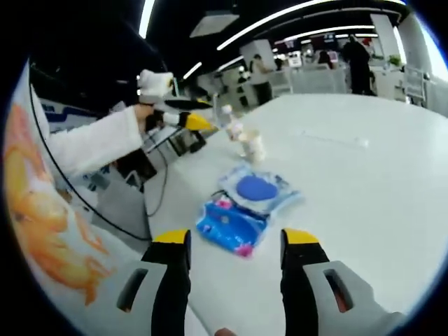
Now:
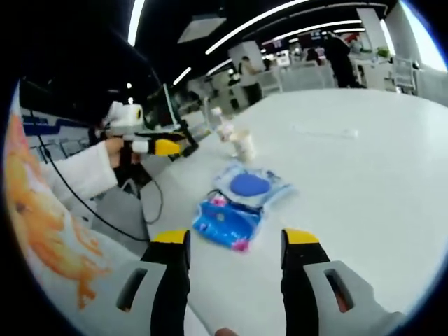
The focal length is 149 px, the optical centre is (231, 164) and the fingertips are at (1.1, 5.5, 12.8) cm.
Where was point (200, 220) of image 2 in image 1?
[204, 222]
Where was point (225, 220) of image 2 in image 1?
[230, 223]
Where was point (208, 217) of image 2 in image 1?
[212, 219]
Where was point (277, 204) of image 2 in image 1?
[285, 211]
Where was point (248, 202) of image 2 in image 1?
[255, 207]
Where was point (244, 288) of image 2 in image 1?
[245, 293]
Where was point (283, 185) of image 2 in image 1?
[291, 192]
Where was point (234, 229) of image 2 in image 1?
[238, 233]
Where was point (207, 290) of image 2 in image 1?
[209, 292]
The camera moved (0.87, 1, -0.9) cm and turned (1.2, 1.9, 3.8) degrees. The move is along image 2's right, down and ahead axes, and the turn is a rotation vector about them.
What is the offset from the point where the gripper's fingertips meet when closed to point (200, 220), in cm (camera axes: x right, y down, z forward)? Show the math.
In image 1: (204, 222)
Lens distortion: small
Corrected for the turn = (204, 222) rotated by (-1.2, -1.9, -3.8) degrees = (203, 228)
Parallax in y = 228 − 220 = 8 px, too small to triangulate
Depth by eye ≈ 28.9 cm
Right of the camera ≈ -6.4 cm
Down from the camera ≈ 11.8 cm
From the fingertips = (right, down, depth) − fingertips = (-6.4, 11.8, 28.9) − (1.1, 5.5, 12.8) = (-7.5, 6.3, 16.1) cm
Between the fingers? no
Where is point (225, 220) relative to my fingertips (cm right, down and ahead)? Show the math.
In image 1: (230, 223)
Lens distortion: small
Corrected for the turn = (230, 223) rotated by (-1.2, -1.9, -3.8) degrees = (229, 227)
Parallax in y = 227 − 220 = 7 px, too small to triangulate
Depth by eye ≈ 27.6 cm
Right of the camera ≈ -1.1 cm
Down from the camera ≈ 10.9 cm
From the fingertips = (right, down, depth) − fingertips = (-1.1, 10.9, 27.6) − (1.1, 5.5, 12.8) = (-2.2, 5.4, 14.8) cm
Between the fingers? no
